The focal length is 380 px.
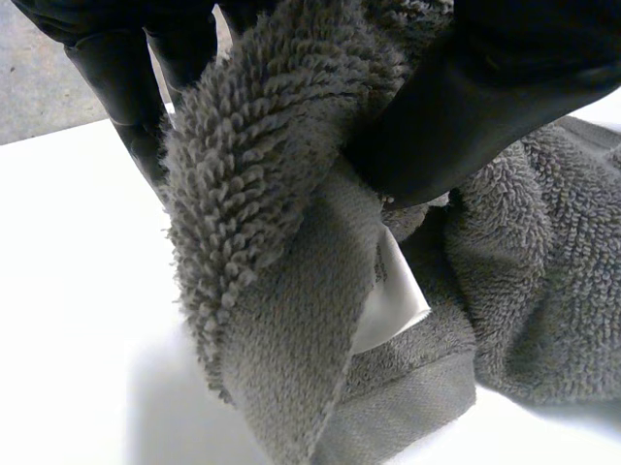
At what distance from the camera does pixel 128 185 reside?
1.367ft

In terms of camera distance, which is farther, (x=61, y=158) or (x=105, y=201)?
(x=61, y=158)

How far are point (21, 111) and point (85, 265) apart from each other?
418mm

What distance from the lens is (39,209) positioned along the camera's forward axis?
389mm

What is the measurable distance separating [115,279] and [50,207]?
14.4cm

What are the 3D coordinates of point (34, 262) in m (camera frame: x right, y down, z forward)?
(-0.240, 0.023, 0.327)

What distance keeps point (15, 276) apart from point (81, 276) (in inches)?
2.10

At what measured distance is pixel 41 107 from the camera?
1.935 feet

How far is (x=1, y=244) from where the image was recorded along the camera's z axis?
1.128 feet

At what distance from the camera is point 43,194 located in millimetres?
416

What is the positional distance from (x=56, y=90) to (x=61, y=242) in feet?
1.249

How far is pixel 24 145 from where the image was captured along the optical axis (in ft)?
1.805

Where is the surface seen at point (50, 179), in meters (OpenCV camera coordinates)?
(-0.307, -0.066, 0.444)

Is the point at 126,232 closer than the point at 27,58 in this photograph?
Yes

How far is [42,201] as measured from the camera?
402mm

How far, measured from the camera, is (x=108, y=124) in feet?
1.935

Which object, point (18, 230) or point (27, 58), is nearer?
point (18, 230)

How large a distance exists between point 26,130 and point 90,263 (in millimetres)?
414

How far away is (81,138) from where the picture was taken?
1.824 feet

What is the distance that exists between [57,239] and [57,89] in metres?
0.375

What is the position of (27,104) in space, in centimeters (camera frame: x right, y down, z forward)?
(-43.6, -20.3, 58.0)
